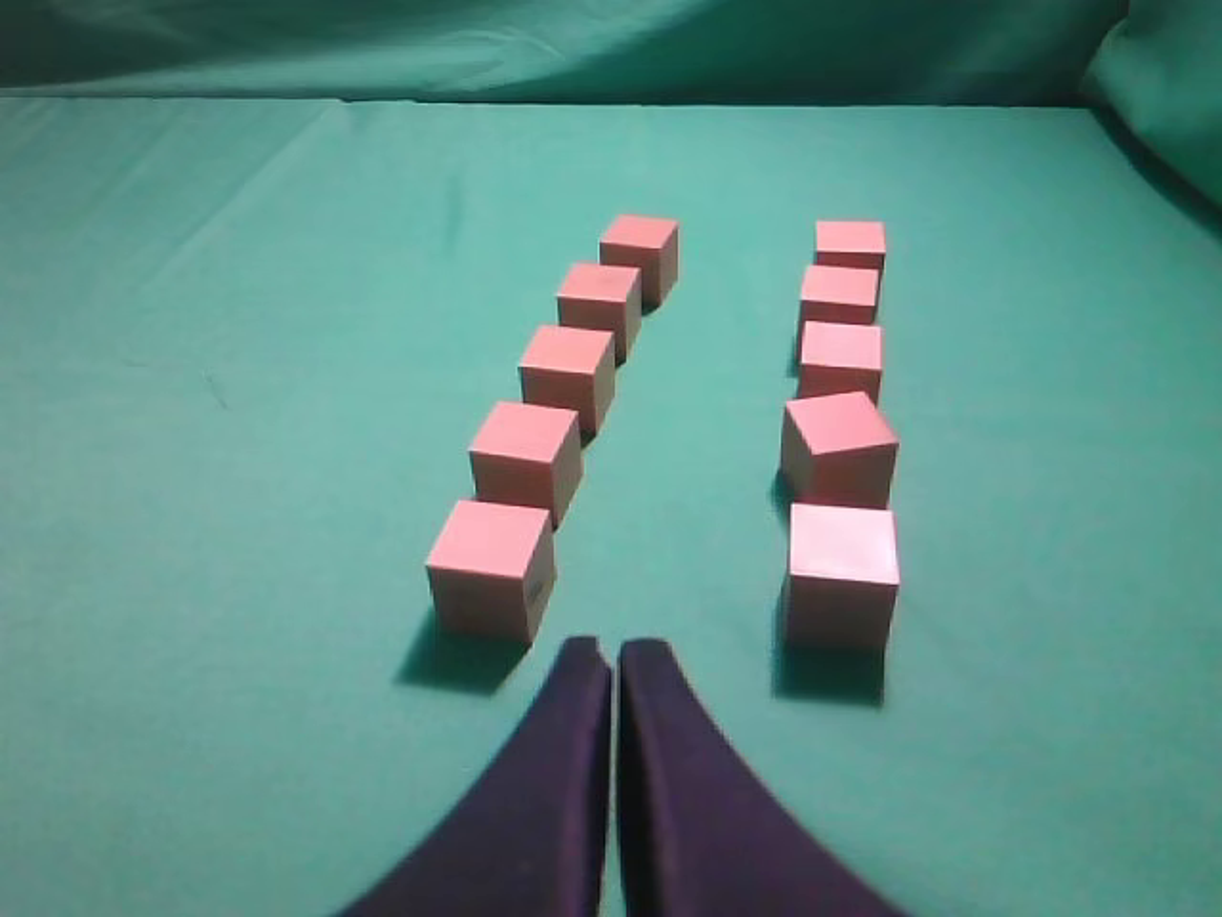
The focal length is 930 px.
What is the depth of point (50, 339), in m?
0.45
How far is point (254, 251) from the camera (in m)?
0.51
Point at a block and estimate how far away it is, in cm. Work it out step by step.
Pixel: (837, 444)
Edges: (781, 449), (896, 449)
Apparent size = 896 - 781 = 115 px
Real size ~ 3.9 cm
Distance = focal length * real size / apparent size = 930 * 3.9 / 115 = 31.5 cm
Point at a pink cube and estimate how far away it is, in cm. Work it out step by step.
Pixel: (527, 444)
Edges: (476, 437), (580, 474)
Apparent size = sqrt((580 - 476)**2 + (474 - 437)**2) = 110 px
Real size ~ 3.9 cm
Distance = focal length * real size / apparent size = 930 * 3.9 / 110 = 33.0 cm
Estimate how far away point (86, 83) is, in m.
0.77
